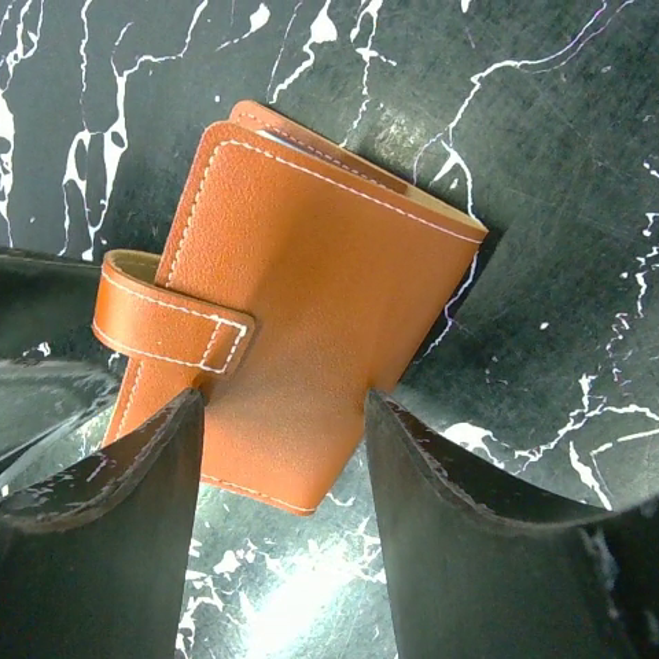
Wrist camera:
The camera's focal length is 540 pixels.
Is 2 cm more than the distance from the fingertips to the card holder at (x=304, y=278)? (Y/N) N
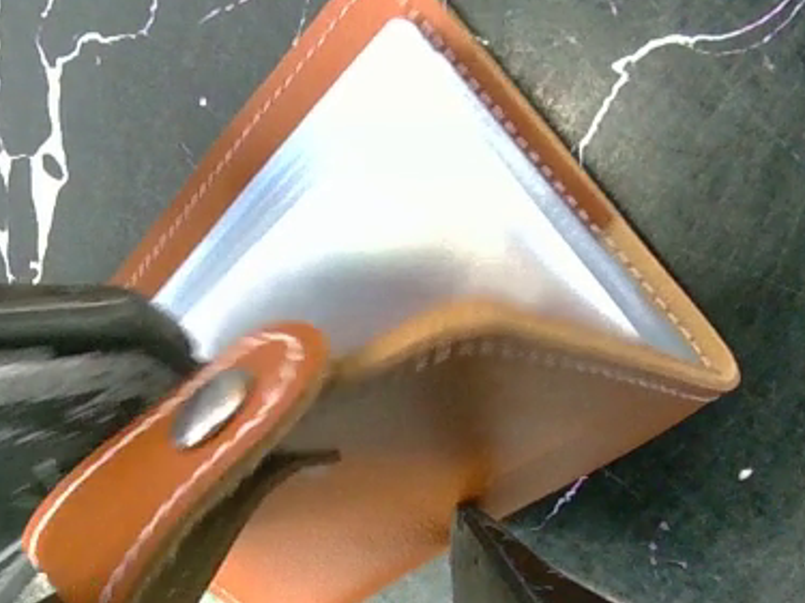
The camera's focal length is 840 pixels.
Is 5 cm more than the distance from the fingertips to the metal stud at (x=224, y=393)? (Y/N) N
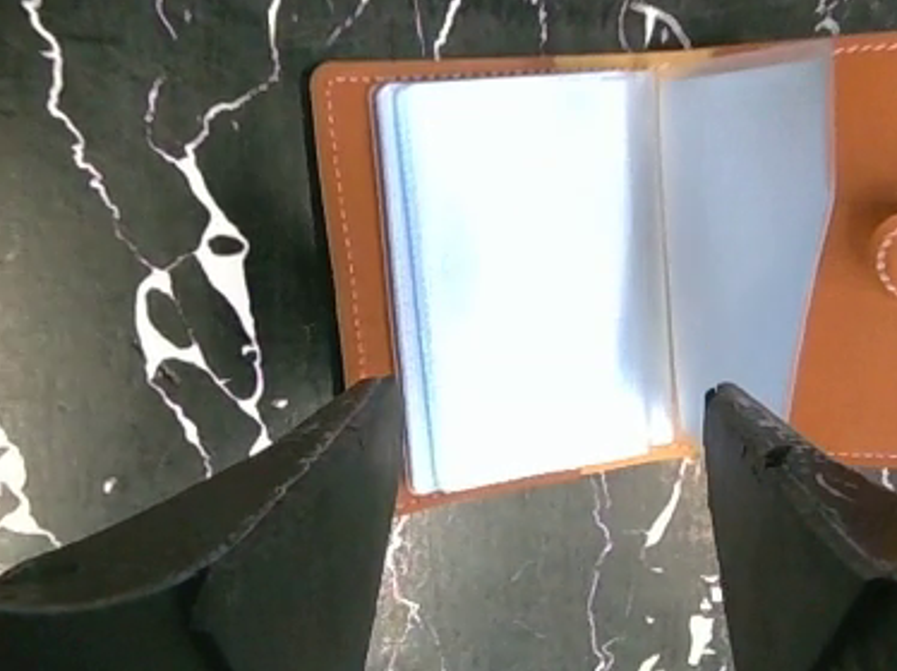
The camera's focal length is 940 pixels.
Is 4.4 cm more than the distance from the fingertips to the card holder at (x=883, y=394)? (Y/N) N
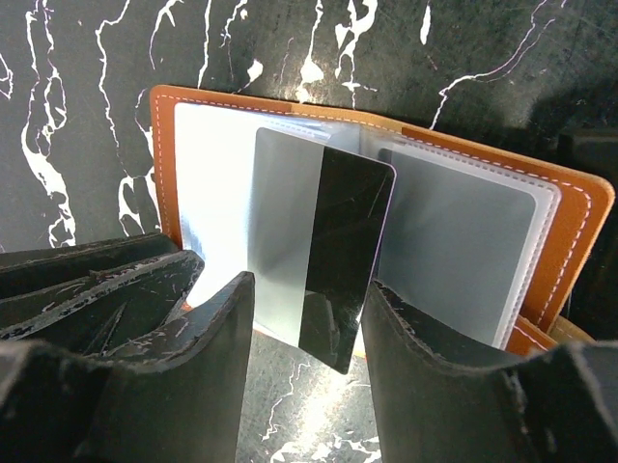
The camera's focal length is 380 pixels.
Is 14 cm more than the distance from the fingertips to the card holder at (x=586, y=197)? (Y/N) Y
